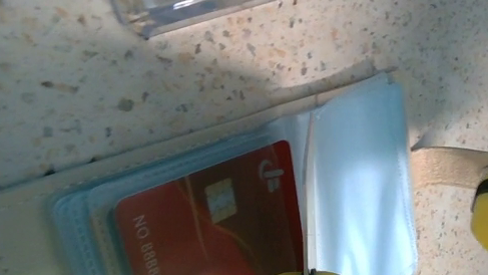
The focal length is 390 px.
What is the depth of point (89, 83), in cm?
9.0
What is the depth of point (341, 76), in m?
0.152
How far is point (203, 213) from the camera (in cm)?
10.9
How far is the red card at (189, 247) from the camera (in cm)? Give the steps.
Physical size ≈ 5.4 cm
Edge pixels: (126, 271), (298, 207)
Apparent size = √((298 - 126)² + (271 - 207)²) = 184 px
Distance = focal length × physical size / apparent size = 390 × 5.4 / 184 = 11.4 cm
